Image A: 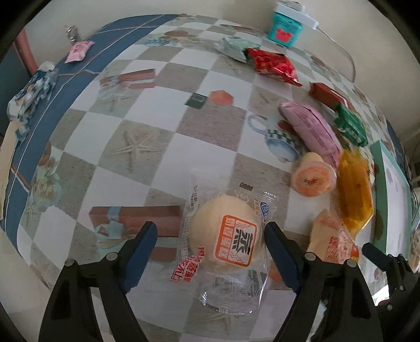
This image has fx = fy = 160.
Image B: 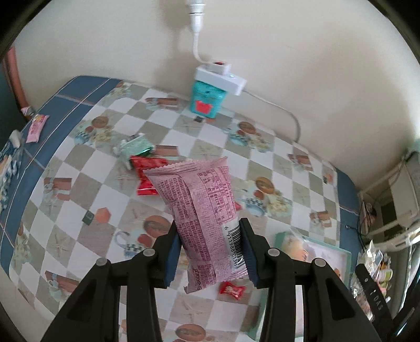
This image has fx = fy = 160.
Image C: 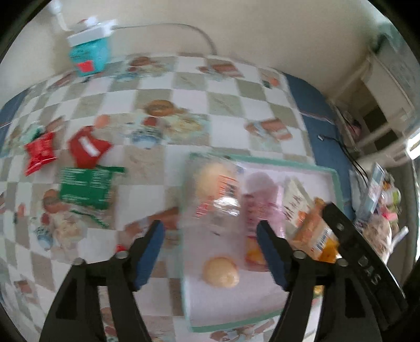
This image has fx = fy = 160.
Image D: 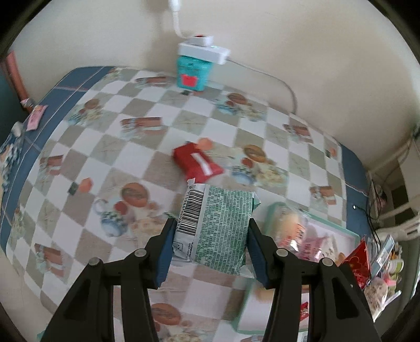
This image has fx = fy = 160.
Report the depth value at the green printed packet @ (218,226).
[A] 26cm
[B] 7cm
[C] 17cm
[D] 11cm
D
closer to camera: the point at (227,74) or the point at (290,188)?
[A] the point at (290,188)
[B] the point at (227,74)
A
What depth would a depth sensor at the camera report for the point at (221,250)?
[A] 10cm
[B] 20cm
A
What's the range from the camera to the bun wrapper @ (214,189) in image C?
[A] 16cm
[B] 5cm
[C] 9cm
A
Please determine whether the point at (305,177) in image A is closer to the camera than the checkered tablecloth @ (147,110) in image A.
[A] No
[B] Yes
B
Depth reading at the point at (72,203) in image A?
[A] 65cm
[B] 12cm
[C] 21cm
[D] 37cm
B
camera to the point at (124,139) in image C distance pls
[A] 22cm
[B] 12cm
A
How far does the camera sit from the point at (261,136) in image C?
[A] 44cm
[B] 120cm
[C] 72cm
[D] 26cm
D
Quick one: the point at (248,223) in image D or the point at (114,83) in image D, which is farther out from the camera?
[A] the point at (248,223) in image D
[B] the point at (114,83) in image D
B
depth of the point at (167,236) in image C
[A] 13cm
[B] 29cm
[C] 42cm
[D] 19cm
D
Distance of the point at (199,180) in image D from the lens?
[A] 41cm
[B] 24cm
B
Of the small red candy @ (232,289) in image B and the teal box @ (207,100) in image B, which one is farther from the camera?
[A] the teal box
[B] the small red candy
A
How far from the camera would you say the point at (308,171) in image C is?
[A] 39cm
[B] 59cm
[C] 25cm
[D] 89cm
C
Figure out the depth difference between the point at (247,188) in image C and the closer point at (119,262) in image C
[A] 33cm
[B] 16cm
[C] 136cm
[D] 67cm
B
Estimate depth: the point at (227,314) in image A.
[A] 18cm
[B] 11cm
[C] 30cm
B
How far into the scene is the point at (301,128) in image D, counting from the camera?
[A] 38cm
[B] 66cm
A
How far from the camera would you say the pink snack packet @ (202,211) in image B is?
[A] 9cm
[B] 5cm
A
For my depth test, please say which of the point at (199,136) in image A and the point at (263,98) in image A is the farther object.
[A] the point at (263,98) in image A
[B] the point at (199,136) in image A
A
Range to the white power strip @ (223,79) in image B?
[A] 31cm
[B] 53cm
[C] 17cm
A
